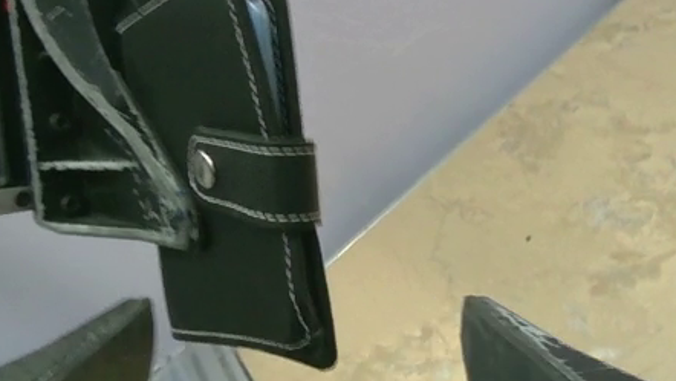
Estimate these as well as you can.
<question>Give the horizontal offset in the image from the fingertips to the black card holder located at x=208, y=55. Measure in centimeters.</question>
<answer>2.5 to the left</answer>
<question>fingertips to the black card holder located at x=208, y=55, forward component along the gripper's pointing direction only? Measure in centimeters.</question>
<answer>6.2</answer>
